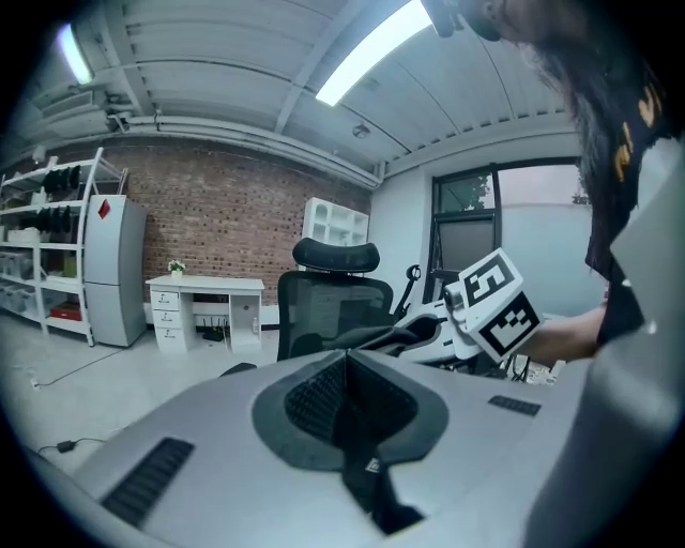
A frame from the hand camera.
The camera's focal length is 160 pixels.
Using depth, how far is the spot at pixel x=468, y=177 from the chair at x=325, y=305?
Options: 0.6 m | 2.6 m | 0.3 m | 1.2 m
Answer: 2.6 m
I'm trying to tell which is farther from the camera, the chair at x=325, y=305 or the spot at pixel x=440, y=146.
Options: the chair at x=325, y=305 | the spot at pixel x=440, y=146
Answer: the spot at pixel x=440, y=146
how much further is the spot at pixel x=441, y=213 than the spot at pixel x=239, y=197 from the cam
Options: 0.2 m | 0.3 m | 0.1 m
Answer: 0.3 m
